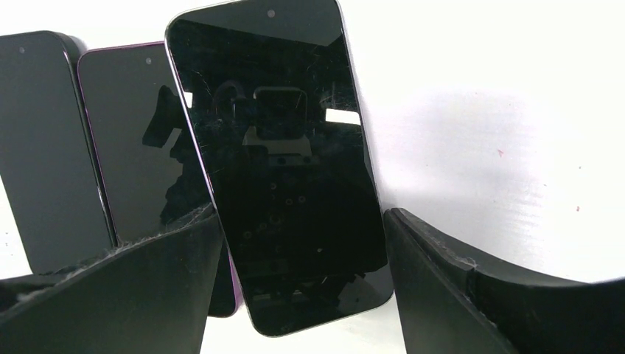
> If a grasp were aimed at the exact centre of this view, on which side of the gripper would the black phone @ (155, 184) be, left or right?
left
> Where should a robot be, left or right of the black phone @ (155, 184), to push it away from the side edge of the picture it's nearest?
left
